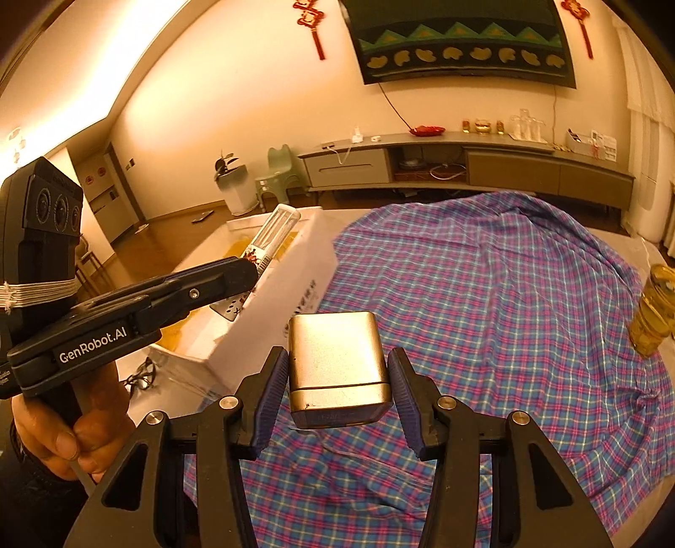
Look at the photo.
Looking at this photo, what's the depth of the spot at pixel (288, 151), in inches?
Around 76.8 inches

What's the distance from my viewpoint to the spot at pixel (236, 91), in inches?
Around 69.0 inches

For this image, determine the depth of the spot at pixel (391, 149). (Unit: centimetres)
Around 144.8 centimetres

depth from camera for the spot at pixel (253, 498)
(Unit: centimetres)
Around 19.6 centimetres

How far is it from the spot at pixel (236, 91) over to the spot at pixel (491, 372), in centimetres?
Around 265.8 centimetres

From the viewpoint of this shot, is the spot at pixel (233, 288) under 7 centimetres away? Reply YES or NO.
NO

